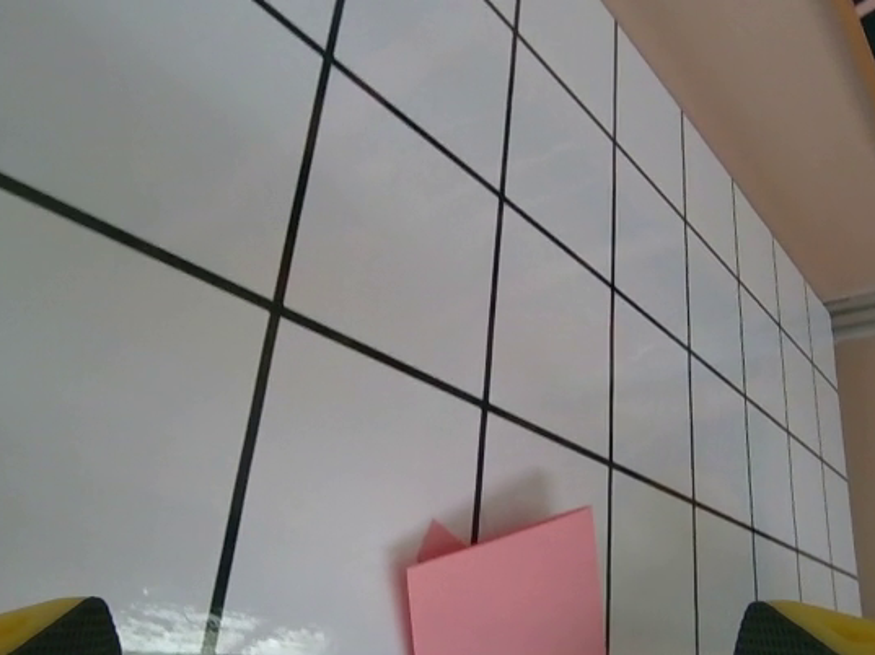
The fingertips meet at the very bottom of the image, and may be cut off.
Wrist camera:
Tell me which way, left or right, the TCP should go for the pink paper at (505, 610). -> Right
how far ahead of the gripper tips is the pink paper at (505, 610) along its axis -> 112 millimetres
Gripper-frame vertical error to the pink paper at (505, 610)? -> 108 millimetres down
